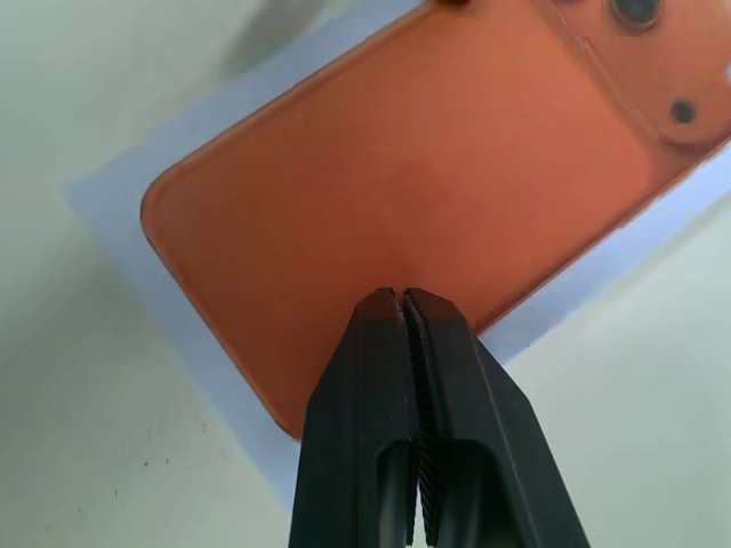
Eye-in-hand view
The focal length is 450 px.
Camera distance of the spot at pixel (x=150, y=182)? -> ~109 millimetres
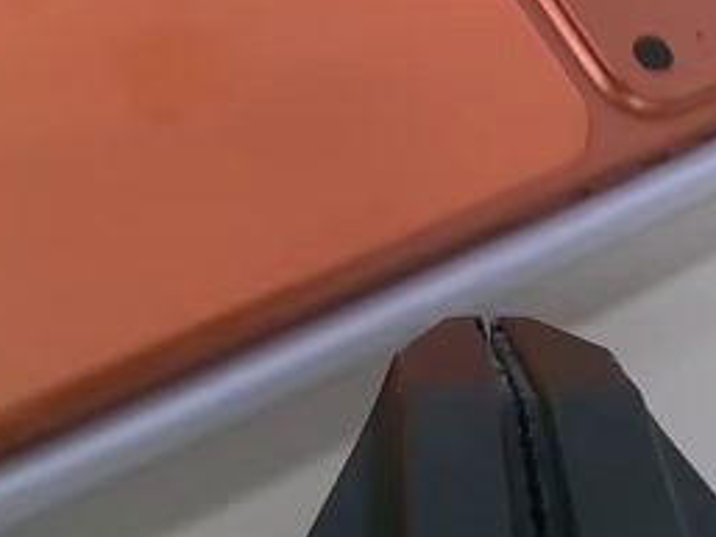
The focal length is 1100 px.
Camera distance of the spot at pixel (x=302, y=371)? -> ~157 millimetres
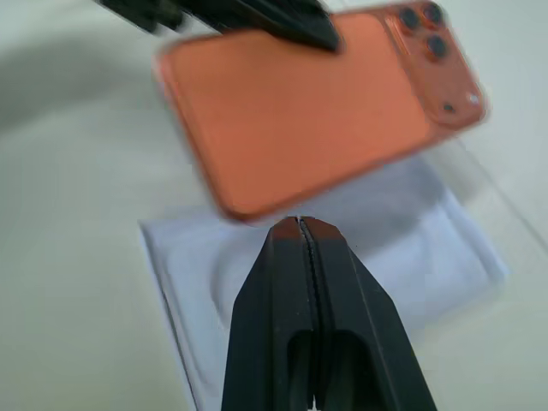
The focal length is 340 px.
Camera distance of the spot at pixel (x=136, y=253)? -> ~176 millimetres
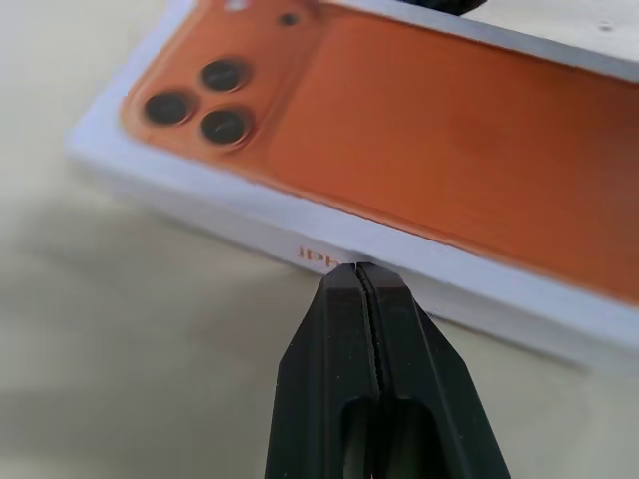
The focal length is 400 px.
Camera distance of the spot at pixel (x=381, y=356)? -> ~62 millimetres
